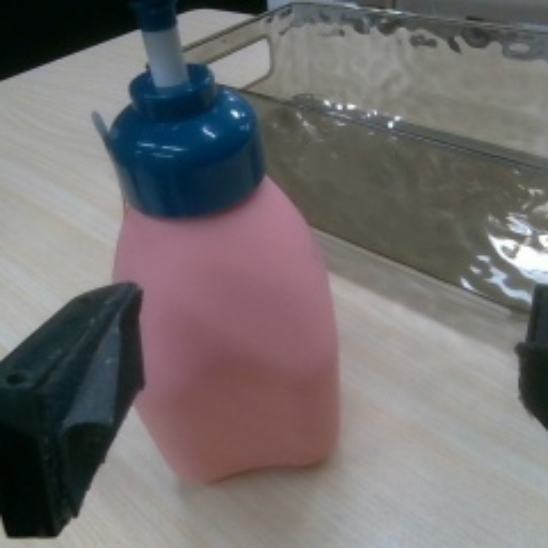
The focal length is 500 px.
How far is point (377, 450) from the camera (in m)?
0.191
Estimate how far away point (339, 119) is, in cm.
22.9
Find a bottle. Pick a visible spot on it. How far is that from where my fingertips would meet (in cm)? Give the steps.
Where the fingertips would meet: pixel (323, 302), depth ≈ 11.2 cm
Bottle: pixel (236, 405), depth ≈ 14.8 cm
Ahead = object depth − fingertip depth = 14.8 − 11.2 = 3.6 cm
Right of the fingertips ≈ -2.3 cm
Down from the fingertips ≈ 3.3 cm
Straight-line distance = √(ahead² + right² + down²) = √(3.6² + (-2.3)² + 3.3²) = 5.4 cm
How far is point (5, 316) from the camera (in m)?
0.266
